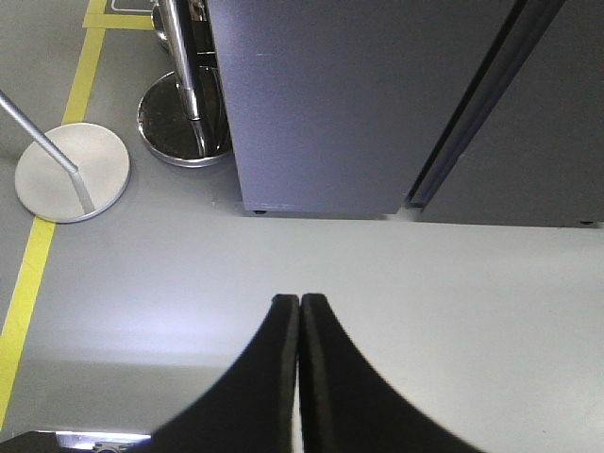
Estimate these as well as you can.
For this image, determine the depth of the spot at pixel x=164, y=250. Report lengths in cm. 113.0 cm
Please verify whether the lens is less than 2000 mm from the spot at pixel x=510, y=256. yes
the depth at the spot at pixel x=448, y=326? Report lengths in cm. 106.3 cm
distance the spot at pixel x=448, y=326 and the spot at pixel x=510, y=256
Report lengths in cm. 23.9 cm
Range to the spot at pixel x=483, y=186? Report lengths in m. 0.983 m
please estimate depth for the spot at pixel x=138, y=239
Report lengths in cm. 114.1 cm
